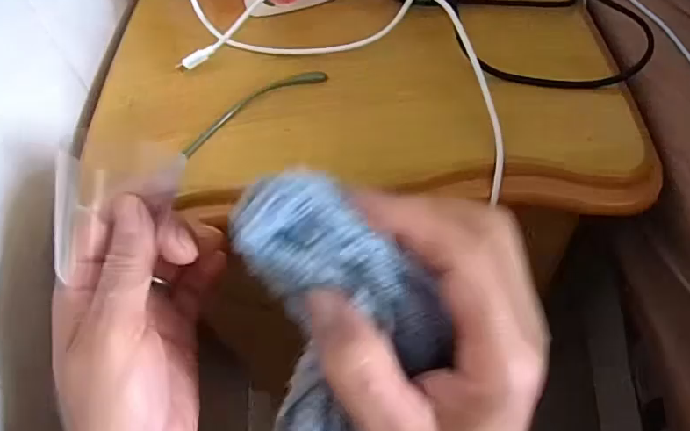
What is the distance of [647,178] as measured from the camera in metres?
0.292

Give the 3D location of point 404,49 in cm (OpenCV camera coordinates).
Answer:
(4.0, -11.5, 36.0)

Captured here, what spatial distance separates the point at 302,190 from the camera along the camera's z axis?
18.4cm

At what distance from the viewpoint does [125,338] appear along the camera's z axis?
7.91 inches

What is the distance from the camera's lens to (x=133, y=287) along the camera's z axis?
21.5 centimetres

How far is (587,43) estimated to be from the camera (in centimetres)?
35.3

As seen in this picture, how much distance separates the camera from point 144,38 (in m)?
0.422

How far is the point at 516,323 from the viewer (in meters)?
0.180

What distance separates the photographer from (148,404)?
0.201m

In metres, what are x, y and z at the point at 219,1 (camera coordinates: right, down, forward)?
(-0.112, -0.202, 0.463)

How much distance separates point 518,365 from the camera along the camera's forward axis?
176 millimetres
